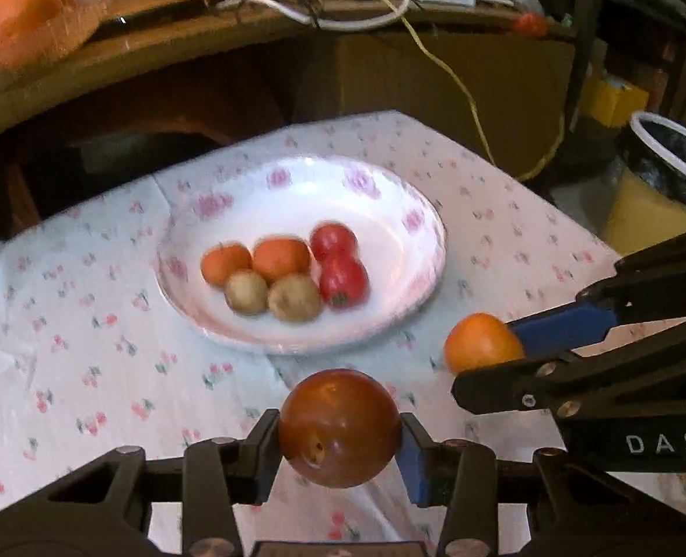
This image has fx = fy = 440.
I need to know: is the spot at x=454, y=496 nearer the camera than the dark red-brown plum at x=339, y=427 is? Yes
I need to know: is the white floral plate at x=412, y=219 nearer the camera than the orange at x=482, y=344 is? No
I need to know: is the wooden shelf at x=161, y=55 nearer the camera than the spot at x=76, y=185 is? Yes
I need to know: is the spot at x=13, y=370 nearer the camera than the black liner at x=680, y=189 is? Yes
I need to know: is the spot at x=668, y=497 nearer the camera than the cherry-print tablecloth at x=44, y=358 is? Yes
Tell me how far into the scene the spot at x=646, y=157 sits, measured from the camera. About 547 mm
